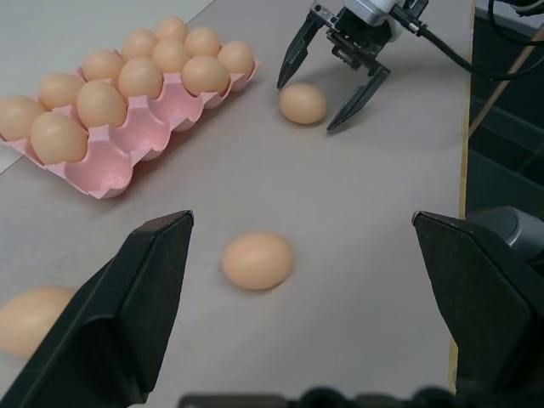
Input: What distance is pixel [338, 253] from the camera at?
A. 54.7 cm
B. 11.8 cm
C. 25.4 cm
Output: C.
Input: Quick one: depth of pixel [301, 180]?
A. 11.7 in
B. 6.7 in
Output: A.
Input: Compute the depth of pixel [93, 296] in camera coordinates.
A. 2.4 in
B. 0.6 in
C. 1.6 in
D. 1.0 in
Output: A.
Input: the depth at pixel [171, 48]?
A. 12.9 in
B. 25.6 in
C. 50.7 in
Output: A.
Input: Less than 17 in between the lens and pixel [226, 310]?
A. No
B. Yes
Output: B.
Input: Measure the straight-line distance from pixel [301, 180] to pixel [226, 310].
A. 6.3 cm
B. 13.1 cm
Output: B.
